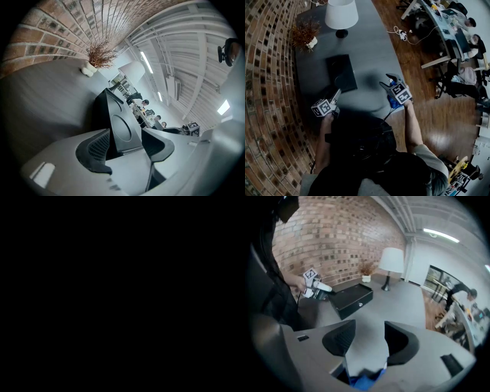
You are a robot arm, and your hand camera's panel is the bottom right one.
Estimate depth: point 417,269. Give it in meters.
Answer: 2.290 m
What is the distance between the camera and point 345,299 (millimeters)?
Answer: 292 mm
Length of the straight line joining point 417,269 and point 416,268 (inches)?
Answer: 5.0 in
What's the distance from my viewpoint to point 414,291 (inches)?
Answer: 21.7 in
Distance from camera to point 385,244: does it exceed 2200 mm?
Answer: No
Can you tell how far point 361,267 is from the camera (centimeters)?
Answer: 58.7 cm
